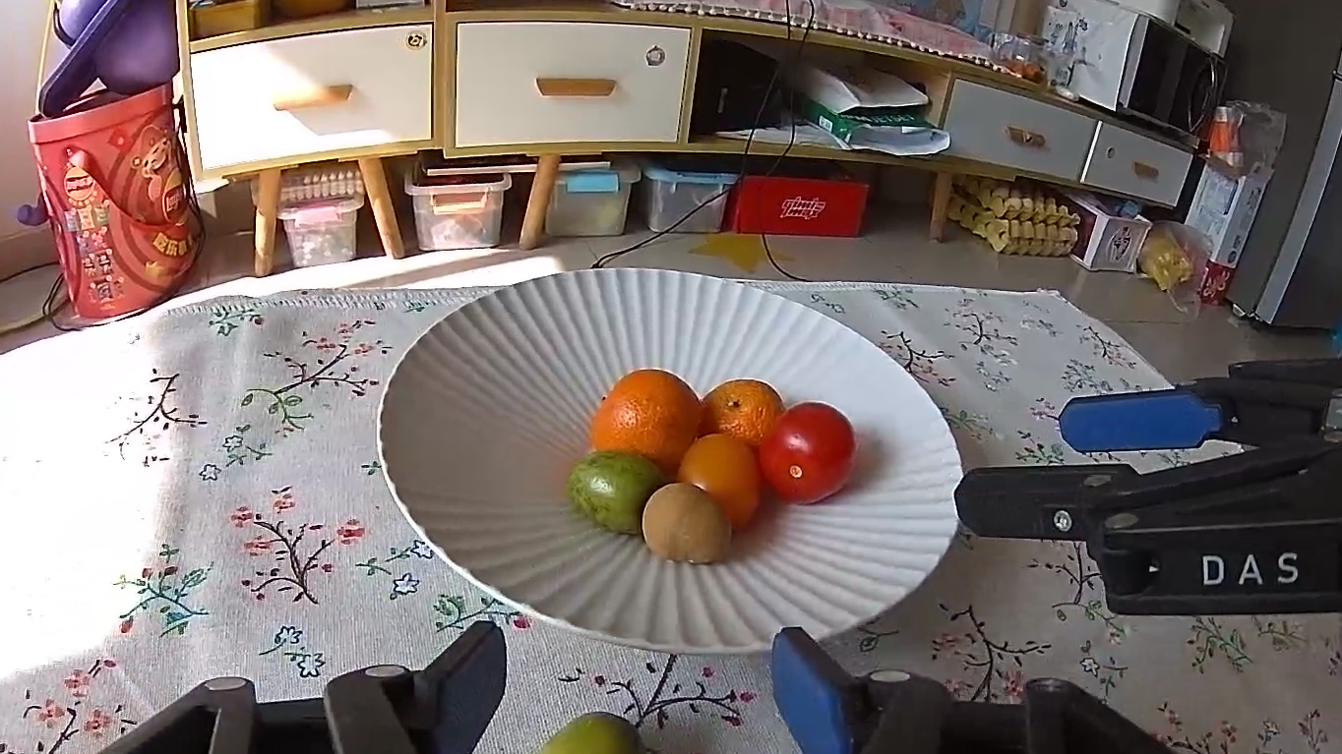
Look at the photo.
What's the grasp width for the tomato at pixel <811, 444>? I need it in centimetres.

3.2

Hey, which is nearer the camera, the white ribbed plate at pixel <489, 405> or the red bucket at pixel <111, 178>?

white ribbed plate

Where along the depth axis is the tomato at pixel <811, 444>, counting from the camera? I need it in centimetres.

24.6

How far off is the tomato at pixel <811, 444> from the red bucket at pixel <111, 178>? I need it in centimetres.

110.9

